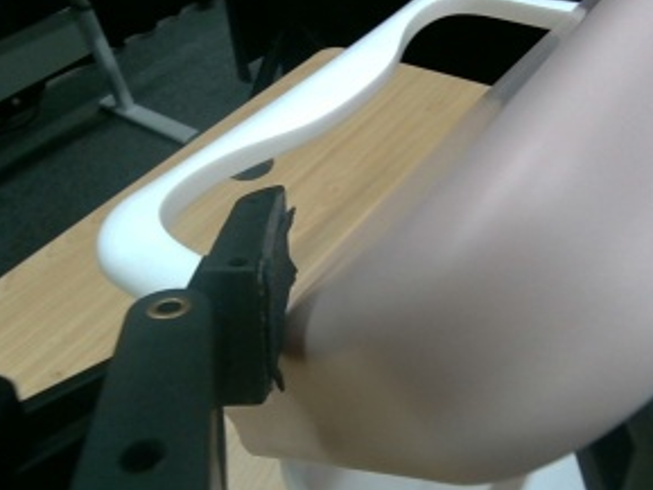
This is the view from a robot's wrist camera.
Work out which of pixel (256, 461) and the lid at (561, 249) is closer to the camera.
the lid at (561, 249)
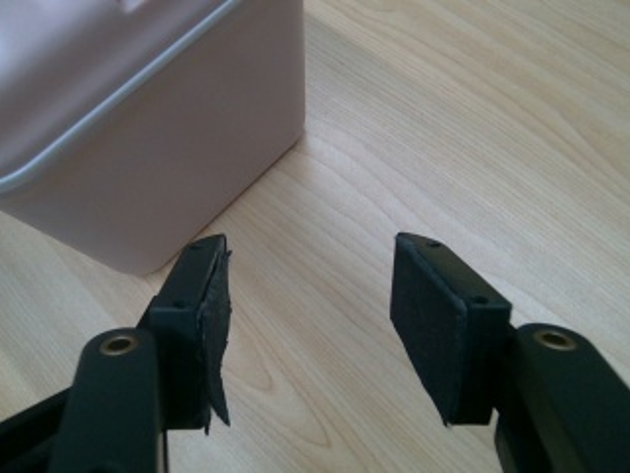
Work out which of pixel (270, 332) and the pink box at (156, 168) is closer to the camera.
the pink box at (156, 168)
